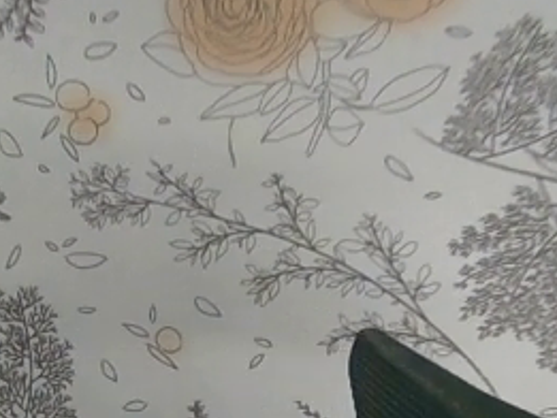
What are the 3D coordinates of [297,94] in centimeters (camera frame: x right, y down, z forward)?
(0.4, -3.0, 22.5)

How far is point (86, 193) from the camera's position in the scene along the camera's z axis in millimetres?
227

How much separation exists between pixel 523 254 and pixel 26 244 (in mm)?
133

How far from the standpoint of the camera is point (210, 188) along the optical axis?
8.93 inches

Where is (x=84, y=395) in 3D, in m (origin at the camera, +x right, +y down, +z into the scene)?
(-0.055, 0.053, 0.230)

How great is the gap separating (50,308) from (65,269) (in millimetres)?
12

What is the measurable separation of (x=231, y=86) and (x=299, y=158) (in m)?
0.03

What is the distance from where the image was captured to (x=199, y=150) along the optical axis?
226 mm

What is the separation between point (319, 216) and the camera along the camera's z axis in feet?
0.74

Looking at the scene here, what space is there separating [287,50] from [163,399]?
0.331ft

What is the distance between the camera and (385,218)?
0.23 m

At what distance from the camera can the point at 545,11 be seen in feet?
0.73

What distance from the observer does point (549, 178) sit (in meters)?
0.23

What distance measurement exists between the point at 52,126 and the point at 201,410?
0.09 metres

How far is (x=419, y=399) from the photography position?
0.12 meters

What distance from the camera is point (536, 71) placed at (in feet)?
0.74

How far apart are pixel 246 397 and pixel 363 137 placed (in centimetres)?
7.7

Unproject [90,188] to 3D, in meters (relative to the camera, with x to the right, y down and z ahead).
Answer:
(-0.052, -0.006, 0.227)
